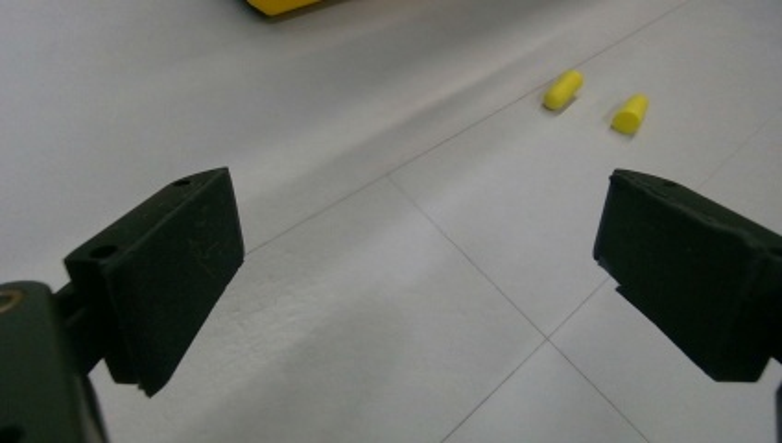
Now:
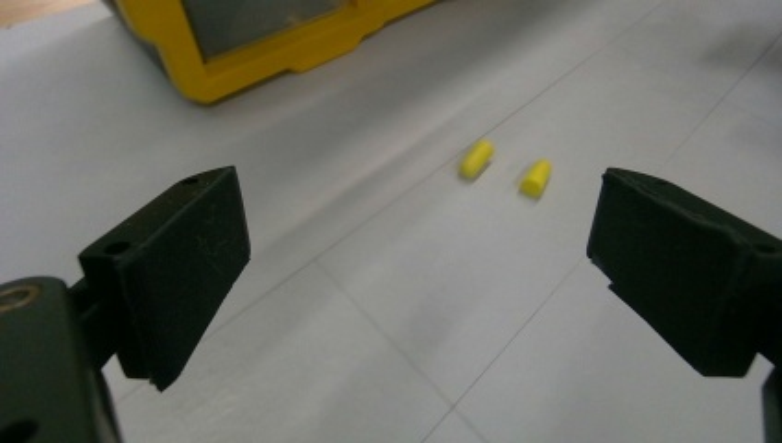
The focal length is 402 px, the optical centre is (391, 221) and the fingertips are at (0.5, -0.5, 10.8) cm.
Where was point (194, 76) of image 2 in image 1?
out of view
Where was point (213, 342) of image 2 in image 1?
[274, 248]
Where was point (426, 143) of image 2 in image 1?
[506, 72]
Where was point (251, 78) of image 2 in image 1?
out of view
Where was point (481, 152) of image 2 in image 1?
[569, 84]
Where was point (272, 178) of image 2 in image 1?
[339, 95]
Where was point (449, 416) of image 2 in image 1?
[544, 345]
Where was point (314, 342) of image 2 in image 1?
[387, 257]
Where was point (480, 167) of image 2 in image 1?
[566, 99]
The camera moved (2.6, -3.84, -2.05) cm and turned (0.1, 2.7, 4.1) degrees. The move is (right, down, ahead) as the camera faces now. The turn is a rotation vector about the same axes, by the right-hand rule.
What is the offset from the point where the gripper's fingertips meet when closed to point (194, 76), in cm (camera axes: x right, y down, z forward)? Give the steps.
Match in image 1: out of view, so can't triangulate
Depth ~ 22.6 cm
Right of the camera = (x - centre x) * depth / focal length = (194 - 391) * 22.6 / 402 = -11.1 cm
Down from the camera = (y - centre y) * depth / focal length = (76 - 221) * 22.6 / 402 = -8.2 cm
From the fingertips = (right, down, depth) - fingertips = (-11.1, -8.2, 22.6) - (0.5, -0.5, 10.8) = (-11.6, -7.7, 11.8) cm
Would the fingertips close on that exact spot? no
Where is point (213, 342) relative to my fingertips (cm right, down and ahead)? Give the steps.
Match in image 1: (274, 248)
Lens distortion: small
Without the rotation = (274, 248) rotated by (-0.1, -2.7, -4.1) degrees = (255, 258)
Shift in y = 258 - 342 = -84 px
Pixels from centre = 258 - 221 = 37 px
Depth = (focal length * move down - pixels from centre * move ahead) / shift = (402 * (-3.84) - 37 * (-2.05)) / (-84) = (-1543.68 - (-75.85)) / (-84) = -1467.83 / (-84) = 17.5 cm
Right of the camera = (x - centre x) * depth / focal length = (213 - 391) * 17.5 / 402 = -7.7 cm
Down from the camera = (y - centre y) * depth / focal length = (342 - 221) * 17.5 / 402 = 5.3 cm
From the fingertips = (right, down, depth) - fingertips = (-7.7, 5.3, 17.5) - (0.5, -0.5, 10.8) = (-8.2, 5.8, 6.7) cm
Would the fingertips close on that exact spot? no
